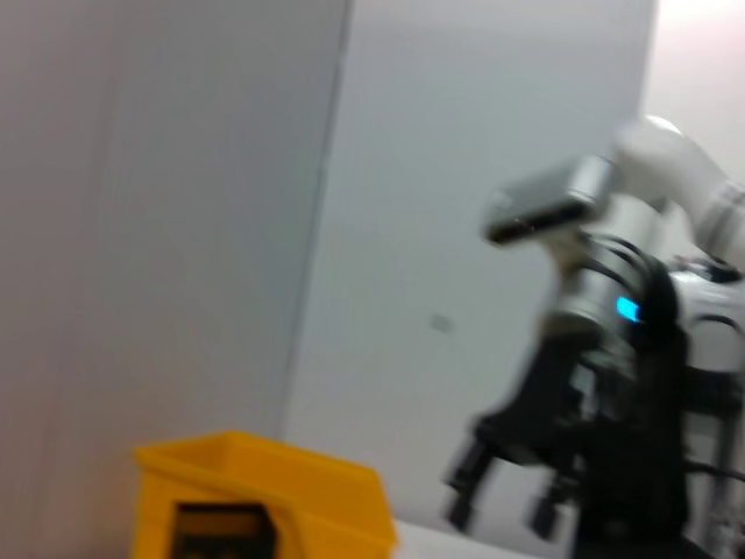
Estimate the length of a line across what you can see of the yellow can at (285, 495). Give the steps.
Physical span ≈ 22.6 cm
Edges: (137, 495), (384, 495)
Span in pixels = 384 - 137 = 247 px
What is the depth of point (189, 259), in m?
0.743
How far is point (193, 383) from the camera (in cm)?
78.0
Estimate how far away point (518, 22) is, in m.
0.927
